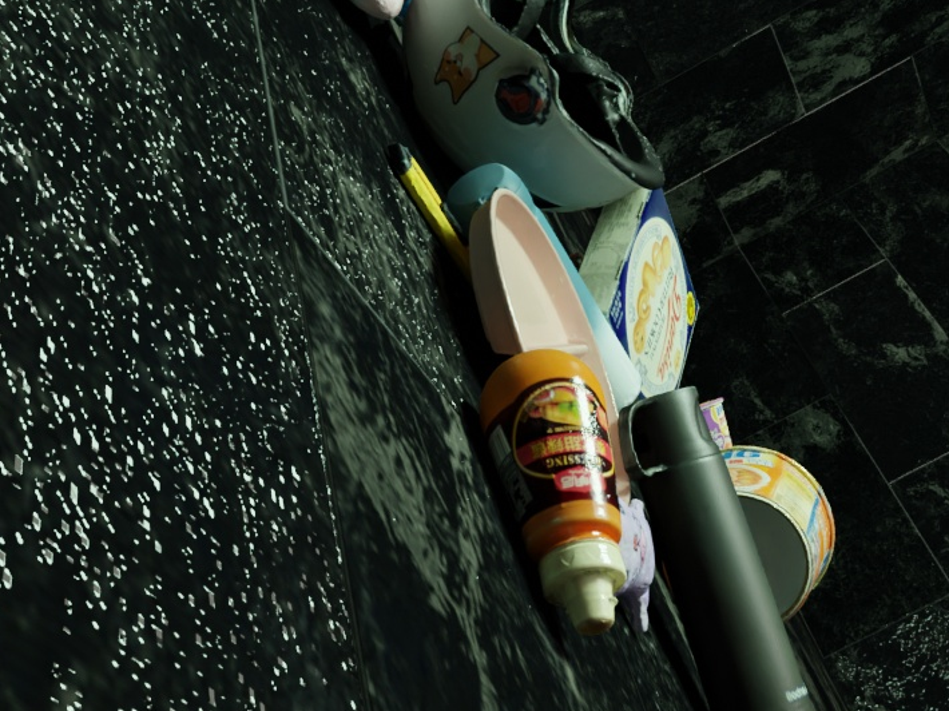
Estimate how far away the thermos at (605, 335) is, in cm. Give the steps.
Edges: (468, 173), (641, 395)
Actual span parallel to the image plane ~ 21.9 cm
Span in pixels = sqrt((641 - 468)**2 + (395 - 173)**2) = 281 px
Focal length ~ 1230 px
Distance = focal length * actual span / span in pixels = 1230 * 21.9 / 281 = 95.9 cm
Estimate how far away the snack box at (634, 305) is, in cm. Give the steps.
Edges: (611, 203), (670, 391)
Actual span parallel to the image plane ~ 17.8 cm
Span in pixels = sqrt((670 - 611)**2 + (391 - 203)**2) = 197 px
Distance = focal length * actual span / span in pixels = 1230 * 17.8 / 197 = 111.1 cm
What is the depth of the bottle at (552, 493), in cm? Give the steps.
Edges: (525, 352), (601, 634)
Actual span parallel to the image plane ~ 14.5 cm
Span in pixels = sqrt((601 - 525)**2 + (634 - 352)**2) = 292 px
Distance = focal length * actual span / span in pixels = 1230 * 14.5 / 292 = 61.1 cm
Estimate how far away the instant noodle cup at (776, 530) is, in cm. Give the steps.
Edges: (732, 445), (794, 615)
Actual span parallel to the image plane ~ 15.2 cm
Span in pixels = sqrt((794 - 732)**2 + (615 - 445)**2) = 181 px
Distance = focal length * actual span / span in pixels = 1230 * 15.2 / 181 = 103.3 cm
